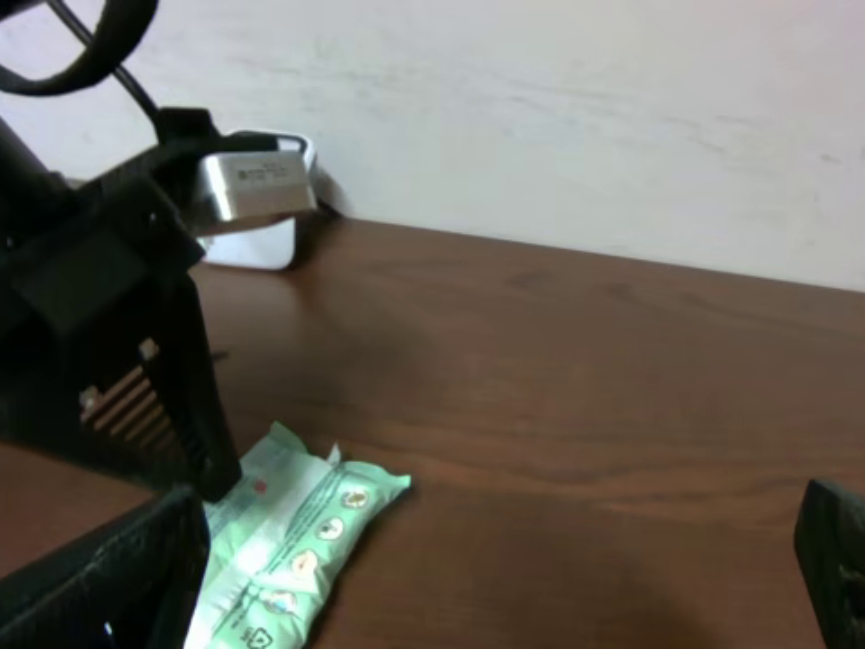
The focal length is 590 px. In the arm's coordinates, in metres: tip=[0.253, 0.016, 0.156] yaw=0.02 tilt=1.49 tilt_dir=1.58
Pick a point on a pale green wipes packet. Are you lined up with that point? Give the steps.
Pale green wipes packet: pixel (294, 512)
Spot straight below the gripper: below the picture
Offset right in the picture ≈ -0.076 m
Offset up in the picture ≈ 0.118 m
Picture right, in the arm's axes = (cos(yaw), sin(yaw)) = (cos(0.02), sin(0.02)) = (1.000, 0.020)
Picture up, in the arm's axes = (-sin(yaw), cos(yaw)) = (-0.020, 1.000)
Move = offset right * picture right + offset up * picture up = -0.076 * (1.000, 0.020) + 0.118 * (-0.020, 1.000) = (-0.078, 0.116) m
New position = tip + move = (0.253, 0.016) + (-0.078, 0.116) = (0.175, 0.132) m
Length of the move = sqrt((-0.078)^2 + 0.116^2) = 0.140 m
Lined up (within 0.02 m)? 0.140 >= 0.02, so no
